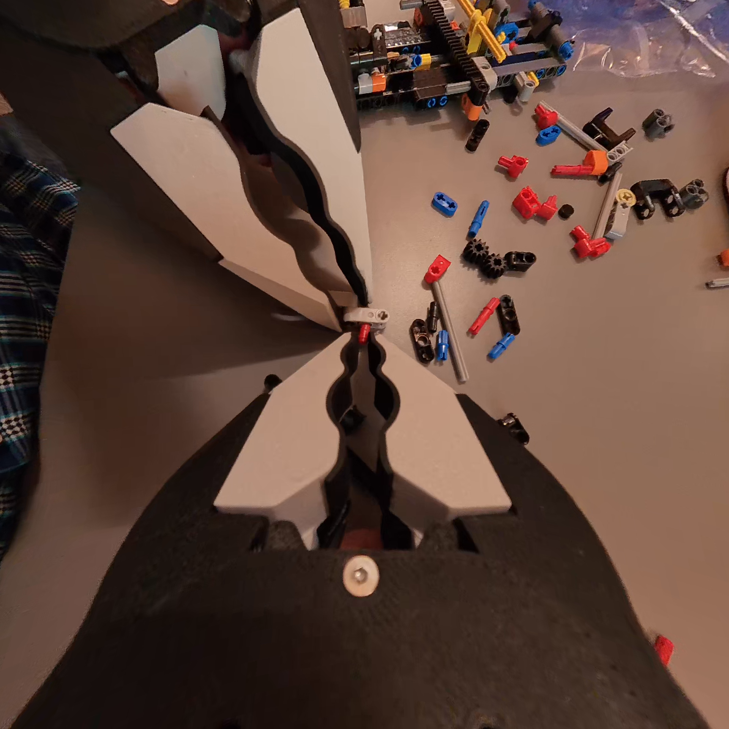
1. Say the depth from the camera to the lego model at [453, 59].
About 18.9 cm.
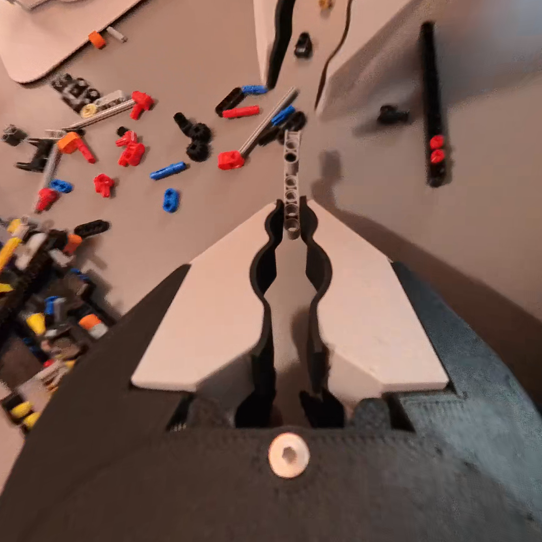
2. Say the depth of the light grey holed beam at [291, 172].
About 14.3 cm.
